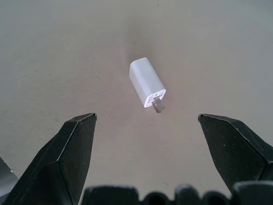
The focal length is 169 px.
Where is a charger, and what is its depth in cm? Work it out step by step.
Position in the image: (148, 83)
Edge pixels: (134, 60), (161, 110)
Size in the image = √((161 - 134)² + (110 - 60)²) = 57 px
Real size ≈ 6.9 cm
Depth = focal length · real size / size in the image = 169 · 6.9 / 57 = 20.5 cm
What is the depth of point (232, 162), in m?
0.072
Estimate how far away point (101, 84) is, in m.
0.220
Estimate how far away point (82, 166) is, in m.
0.077
